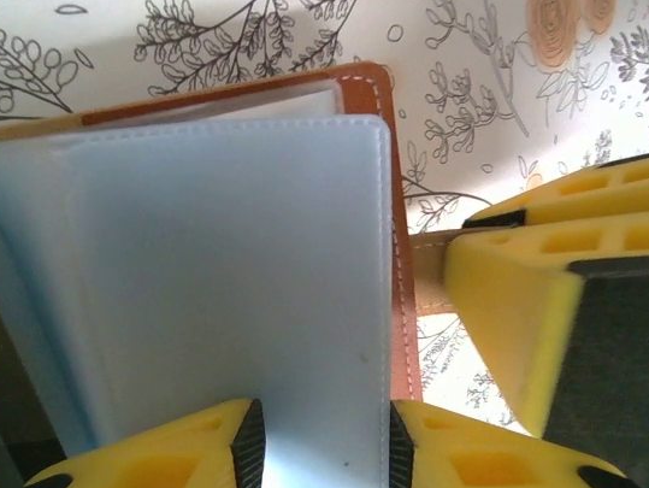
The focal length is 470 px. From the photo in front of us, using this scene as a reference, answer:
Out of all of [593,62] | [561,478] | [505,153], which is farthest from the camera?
[593,62]

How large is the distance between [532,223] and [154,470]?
0.092 meters

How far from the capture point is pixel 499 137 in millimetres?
169

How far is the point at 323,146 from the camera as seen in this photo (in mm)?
74

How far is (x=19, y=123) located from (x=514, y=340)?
9.5 centimetres

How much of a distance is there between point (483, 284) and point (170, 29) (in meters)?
0.081

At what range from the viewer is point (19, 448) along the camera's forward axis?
7.4cm

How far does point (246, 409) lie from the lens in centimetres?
8.4

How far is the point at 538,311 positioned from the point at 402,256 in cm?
3.6

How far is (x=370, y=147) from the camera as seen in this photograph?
0.245ft

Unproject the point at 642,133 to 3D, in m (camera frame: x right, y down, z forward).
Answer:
(0.171, -0.059, 0.253)

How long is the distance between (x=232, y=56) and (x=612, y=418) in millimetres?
100

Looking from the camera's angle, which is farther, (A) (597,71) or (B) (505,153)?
(A) (597,71)

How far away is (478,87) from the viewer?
157 millimetres

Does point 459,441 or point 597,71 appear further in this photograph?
point 597,71

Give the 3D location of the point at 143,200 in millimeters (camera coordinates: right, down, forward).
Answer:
(-28, -7, 73)

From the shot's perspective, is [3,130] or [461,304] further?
[461,304]

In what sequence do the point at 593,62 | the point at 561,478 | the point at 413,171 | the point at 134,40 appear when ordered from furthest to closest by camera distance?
the point at 593,62 → the point at 413,171 → the point at 134,40 → the point at 561,478

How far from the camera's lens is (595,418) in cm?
7.9

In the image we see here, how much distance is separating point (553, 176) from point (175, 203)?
17.4 cm

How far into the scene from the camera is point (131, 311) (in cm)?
7.8

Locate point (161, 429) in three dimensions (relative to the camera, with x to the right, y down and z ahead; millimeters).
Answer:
(-27, 31, 76)

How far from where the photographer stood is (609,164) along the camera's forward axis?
0.114 m
